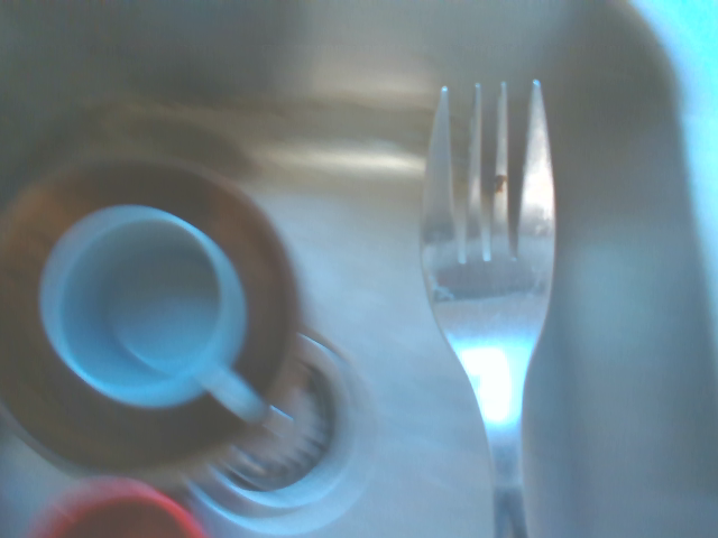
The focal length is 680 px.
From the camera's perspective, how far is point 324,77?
41.9 cm

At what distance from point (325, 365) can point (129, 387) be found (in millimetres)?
124

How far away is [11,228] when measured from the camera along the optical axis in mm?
372

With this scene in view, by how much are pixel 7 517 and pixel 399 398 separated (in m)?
0.247

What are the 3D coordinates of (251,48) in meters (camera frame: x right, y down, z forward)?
(-0.063, -0.124, 0.397)

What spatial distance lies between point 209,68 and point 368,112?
0.335ft

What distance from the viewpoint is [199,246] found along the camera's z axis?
0.385 m

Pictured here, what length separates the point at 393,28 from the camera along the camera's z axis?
0.369m

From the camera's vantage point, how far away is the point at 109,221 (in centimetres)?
35.5

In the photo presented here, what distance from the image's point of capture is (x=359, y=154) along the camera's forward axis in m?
0.449

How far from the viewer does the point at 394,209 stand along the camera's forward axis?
44.7 centimetres

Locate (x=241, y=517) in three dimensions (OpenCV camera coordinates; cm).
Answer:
(-7.3, 15.7, 42.1)

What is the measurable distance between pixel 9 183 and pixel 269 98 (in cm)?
17.4

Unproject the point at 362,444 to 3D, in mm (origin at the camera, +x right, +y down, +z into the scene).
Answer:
(2, 114, 426)

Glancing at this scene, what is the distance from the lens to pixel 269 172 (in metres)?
0.449

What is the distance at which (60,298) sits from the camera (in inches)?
14.13

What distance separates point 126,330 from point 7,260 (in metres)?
0.075

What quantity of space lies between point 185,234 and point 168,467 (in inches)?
5.03
